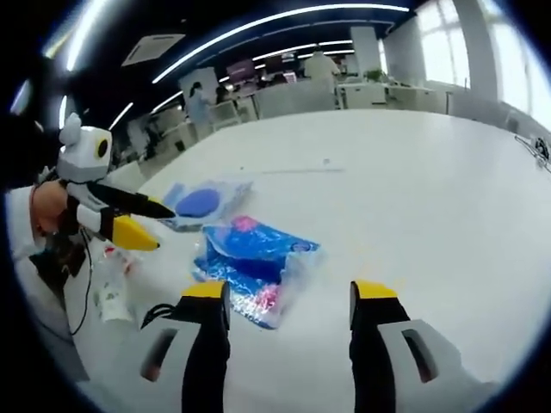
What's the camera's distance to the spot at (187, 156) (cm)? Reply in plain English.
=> Looking through the camera, the spot at (187, 156) is about 71.1 centimetres away.
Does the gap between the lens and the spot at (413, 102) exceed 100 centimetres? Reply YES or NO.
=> YES
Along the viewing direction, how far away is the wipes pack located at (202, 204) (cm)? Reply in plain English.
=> The wipes pack located at (202, 204) sits 31.1 centimetres from the camera.
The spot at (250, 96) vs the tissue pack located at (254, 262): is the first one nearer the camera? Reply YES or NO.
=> NO
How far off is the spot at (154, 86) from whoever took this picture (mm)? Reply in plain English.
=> From the viewpoint of this photo, the spot at (154, 86) is 3416 millimetres away.
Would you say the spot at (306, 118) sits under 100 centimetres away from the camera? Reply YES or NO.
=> YES
